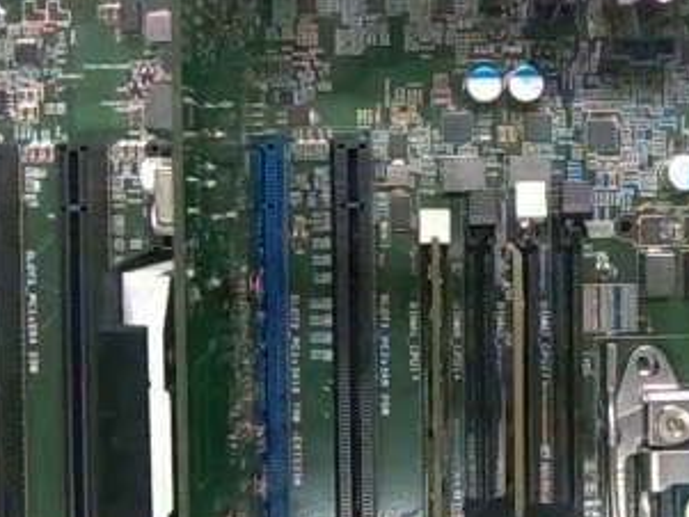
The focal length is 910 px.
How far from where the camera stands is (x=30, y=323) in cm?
22.0

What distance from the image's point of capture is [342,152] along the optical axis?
20.0 cm

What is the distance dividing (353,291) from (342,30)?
60 mm

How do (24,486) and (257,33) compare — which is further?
(24,486)

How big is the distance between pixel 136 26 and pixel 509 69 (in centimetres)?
8.6

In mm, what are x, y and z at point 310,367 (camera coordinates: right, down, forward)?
(-7, 25, 215)

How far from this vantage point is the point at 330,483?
0.709 feet

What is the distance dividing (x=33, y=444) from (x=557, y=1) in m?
0.16

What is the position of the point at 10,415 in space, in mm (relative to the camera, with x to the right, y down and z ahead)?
(-75, 35, 219)

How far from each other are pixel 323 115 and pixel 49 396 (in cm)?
9.1

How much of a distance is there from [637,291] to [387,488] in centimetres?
7.4

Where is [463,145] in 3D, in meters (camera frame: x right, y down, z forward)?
(0.028, -0.026, 0.208)

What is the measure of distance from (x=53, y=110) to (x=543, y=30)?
0.376 feet

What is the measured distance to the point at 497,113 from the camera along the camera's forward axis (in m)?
0.21

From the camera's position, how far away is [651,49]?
199mm

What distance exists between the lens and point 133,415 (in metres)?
0.15

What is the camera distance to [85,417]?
0.21 meters

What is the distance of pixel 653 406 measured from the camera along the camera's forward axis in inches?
8.03

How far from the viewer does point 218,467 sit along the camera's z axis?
16.3 centimetres
